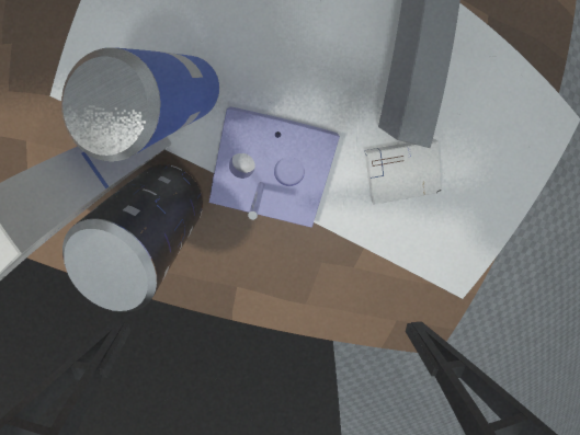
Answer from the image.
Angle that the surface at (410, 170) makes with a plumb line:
90°
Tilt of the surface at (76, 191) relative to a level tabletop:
90°
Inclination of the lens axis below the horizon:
66°
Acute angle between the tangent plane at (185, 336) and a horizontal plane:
90°
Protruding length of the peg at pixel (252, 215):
5.9 cm
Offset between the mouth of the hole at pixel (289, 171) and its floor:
0.5 cm
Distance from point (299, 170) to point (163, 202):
10.7 cm
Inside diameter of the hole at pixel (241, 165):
2.0 cm
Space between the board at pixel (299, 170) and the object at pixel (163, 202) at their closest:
0.9 cm
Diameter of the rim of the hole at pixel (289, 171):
2.4 cm
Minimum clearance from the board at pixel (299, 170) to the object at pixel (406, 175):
2.5 cm
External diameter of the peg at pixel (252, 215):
0.6 cm
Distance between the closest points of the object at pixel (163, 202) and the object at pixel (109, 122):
3.9 cm
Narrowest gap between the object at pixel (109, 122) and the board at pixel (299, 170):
1.1 cm
